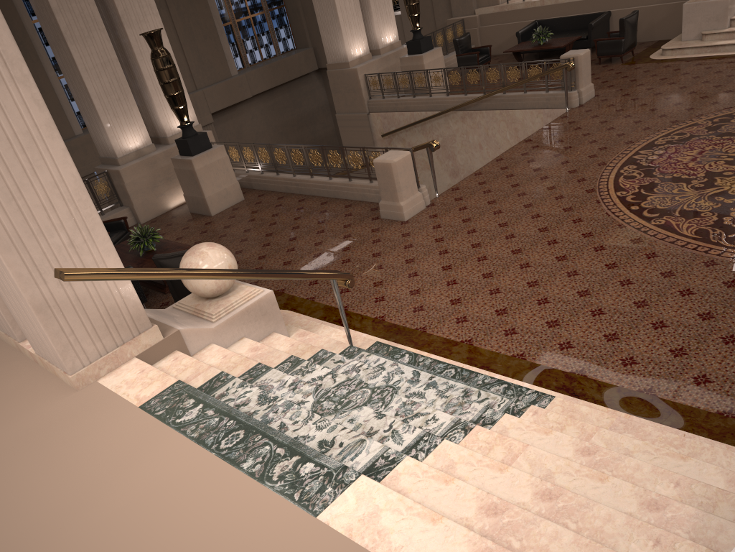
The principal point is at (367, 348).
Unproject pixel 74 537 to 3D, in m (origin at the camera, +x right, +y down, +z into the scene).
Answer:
(-1.53, 0.98, 3.30)

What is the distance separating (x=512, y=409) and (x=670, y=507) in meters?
1.41

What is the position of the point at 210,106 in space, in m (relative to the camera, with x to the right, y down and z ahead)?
(-4.62, -7.14, 18.62)

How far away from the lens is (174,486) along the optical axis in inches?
136

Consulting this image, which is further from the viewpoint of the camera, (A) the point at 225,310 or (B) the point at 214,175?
(B) the point at 214,175

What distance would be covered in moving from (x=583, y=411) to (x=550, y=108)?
8.48 meters

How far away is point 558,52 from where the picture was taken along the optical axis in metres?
14.9

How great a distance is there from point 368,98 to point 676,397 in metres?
11.5

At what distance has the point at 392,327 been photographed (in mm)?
6226

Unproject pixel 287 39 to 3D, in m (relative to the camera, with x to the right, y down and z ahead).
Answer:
(-2.67, -10.30, 21.11)

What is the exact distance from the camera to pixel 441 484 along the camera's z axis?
3.22 metres

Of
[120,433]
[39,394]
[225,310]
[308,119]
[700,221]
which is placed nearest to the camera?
[120,433]

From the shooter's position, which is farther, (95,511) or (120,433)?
(120,433)

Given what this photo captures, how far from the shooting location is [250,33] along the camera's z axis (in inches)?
792

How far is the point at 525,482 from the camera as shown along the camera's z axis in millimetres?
3262

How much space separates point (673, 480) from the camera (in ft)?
11.1

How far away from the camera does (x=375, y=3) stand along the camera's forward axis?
46.0 ft

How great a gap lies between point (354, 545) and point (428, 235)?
18.3ft

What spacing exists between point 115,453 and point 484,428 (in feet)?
7.37

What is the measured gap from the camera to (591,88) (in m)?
11.1

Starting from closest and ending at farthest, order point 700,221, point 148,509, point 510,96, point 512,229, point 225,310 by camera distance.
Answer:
point 148,509, point 225,310, point 700,221, point 512,229, point 510,96

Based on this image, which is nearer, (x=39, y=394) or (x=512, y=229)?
(x=39, y=394)

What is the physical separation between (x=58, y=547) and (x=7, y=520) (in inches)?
19.9
